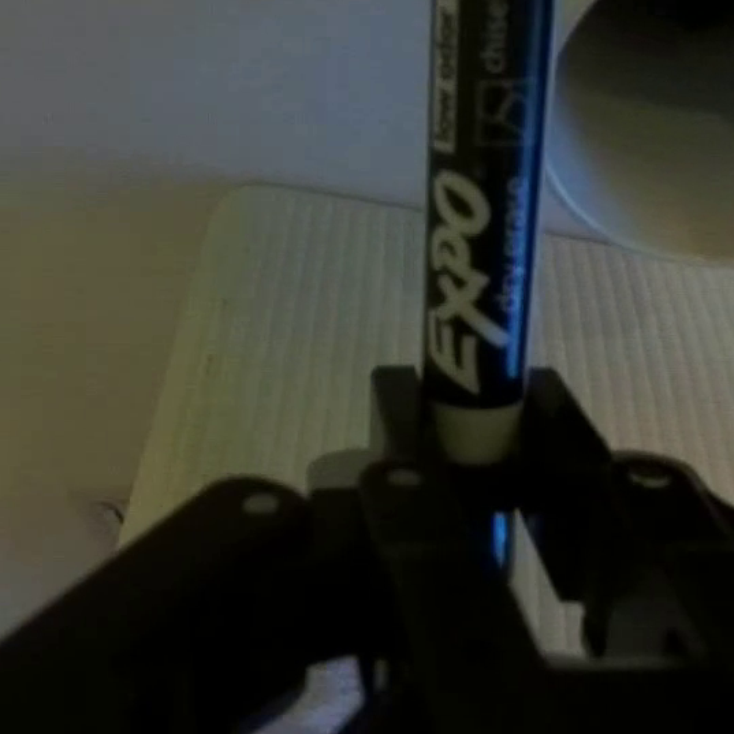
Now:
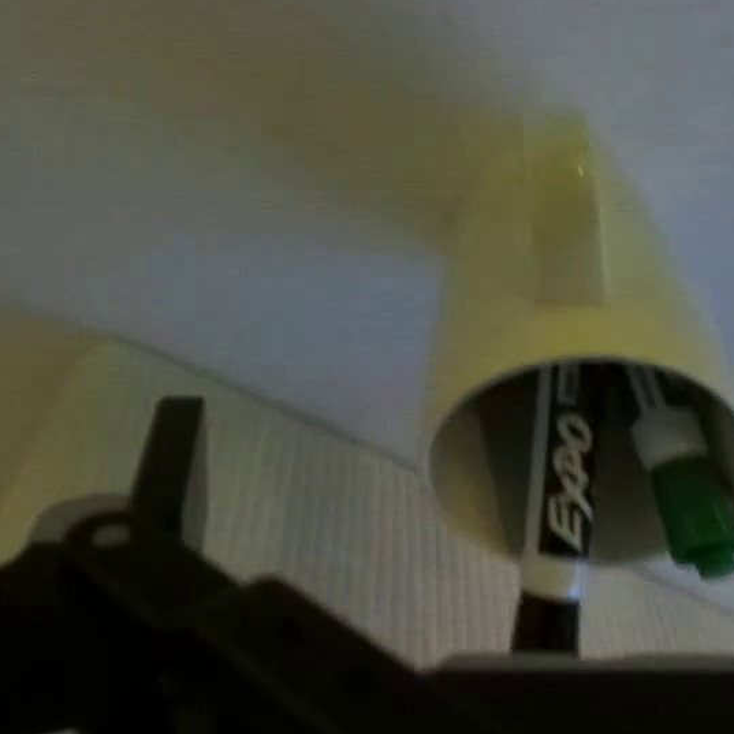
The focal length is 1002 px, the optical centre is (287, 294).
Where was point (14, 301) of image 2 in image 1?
[126, 172]
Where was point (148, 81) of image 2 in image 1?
out of view
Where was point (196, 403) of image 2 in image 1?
on the gripper
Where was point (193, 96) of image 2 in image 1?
out of view
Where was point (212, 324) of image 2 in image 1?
[346, 139]
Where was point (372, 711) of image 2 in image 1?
on the gripper
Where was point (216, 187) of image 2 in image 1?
out of view
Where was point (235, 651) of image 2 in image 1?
on the gripper
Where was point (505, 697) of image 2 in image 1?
on the gripper
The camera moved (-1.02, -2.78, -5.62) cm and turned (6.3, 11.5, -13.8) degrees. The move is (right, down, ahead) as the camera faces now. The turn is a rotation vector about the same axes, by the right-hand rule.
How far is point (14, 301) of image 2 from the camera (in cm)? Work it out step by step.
Match in image 1: (126, 172)
Lens distortion: small
With the camera's turn undone = (126, 172) rotated by (-6.3, -11.5, 13.8) degrees = (-63, 218)
Disparity in y = 218 - 301 = -83 px
Pixels from centre = 218 - 294 = -76 px
Depth = (focal length * move down - pixels from centre * move ahead) / disparity = (1002 * (-2.78) - (-76) * (-5.62)) / (-83) = (-2785.56 - 427.12) / (-83) = -3212.68 / (-83) = 38.7 cm
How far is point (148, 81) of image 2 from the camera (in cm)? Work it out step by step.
Match in image 1: out of view, so can't triangulate
Depth by eye ≈ 31.4 cm
